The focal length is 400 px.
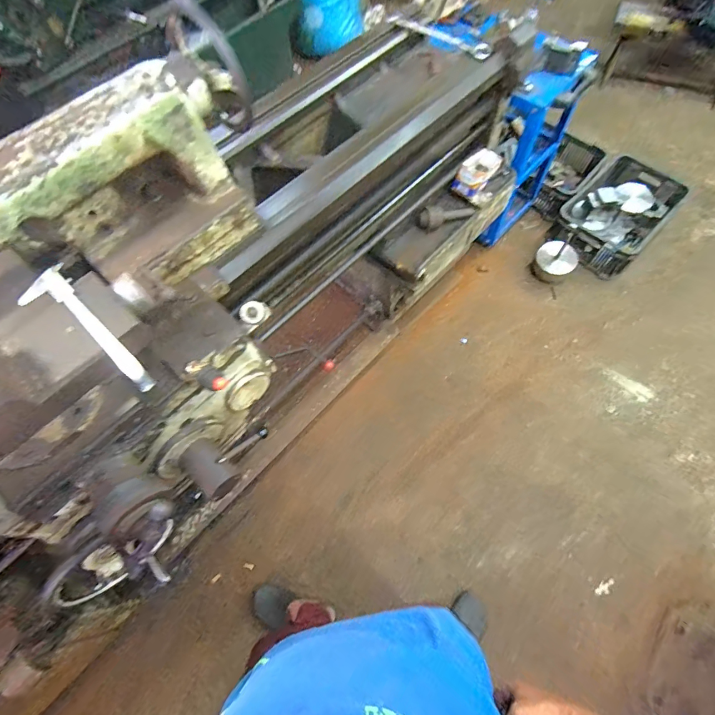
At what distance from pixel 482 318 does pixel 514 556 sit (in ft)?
3.076

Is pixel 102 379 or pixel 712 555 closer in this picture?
pixel 102 379

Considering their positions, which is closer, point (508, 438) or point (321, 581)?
point (321, 581)

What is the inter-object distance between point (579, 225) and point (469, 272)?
0.510 meters

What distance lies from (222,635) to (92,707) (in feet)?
1.292

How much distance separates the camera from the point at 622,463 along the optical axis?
1479 mm

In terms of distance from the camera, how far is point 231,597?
4.465 ft

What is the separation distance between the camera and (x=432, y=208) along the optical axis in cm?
132.6

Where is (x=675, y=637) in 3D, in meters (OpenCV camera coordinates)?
(0.958, 0.842, 1.200)

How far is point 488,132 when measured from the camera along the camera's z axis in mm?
1278

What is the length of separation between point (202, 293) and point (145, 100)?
1.059 ft

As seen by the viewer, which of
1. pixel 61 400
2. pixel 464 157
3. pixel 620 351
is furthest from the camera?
pixel 620 351

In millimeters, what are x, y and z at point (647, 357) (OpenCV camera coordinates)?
(1212, -1, 1668)

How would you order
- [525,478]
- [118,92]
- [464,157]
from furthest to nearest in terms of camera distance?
1. [525,478]
2. [464,157]
3. [118,92]

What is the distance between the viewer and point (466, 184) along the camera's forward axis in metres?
1.318

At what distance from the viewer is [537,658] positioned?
1.311m

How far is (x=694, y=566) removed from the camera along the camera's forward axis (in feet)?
4.264

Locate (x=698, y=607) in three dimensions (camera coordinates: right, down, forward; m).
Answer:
(1.046, 0.768, 1.223)

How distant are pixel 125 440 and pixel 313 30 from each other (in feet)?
8.542

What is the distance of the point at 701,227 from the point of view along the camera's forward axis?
6.249ft

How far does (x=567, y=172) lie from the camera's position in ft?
6.624

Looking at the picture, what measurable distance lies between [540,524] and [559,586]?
19.2 cm

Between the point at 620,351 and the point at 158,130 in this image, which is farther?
the point at 620,351
